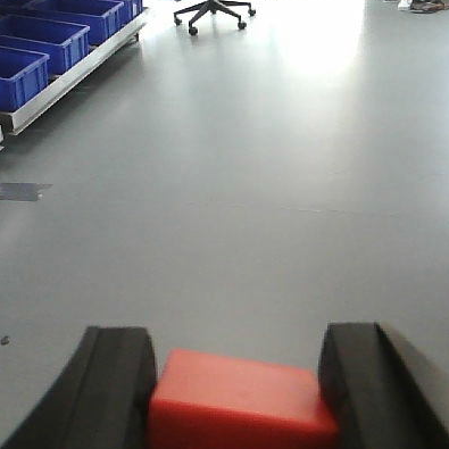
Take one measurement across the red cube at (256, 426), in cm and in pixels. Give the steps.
Real size ~ 3.3 cm
Opposite edges: (148, 424), (335, 428)
Size in pixels = sqrt((335 - 148)**2 + (428 - 424)**2) = 187 px
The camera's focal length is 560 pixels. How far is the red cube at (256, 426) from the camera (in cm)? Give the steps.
Depth = focal length * real size / size in pixels = 560 * 3.3 / 187 = 9.9 cm
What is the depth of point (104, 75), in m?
3.535
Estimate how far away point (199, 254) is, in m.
1.849
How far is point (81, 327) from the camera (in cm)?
161.2
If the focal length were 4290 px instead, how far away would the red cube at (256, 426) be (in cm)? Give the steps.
Depth = focal length * real size / size in pixels = 4290 * 3.3 / 187 = 75.7 cm
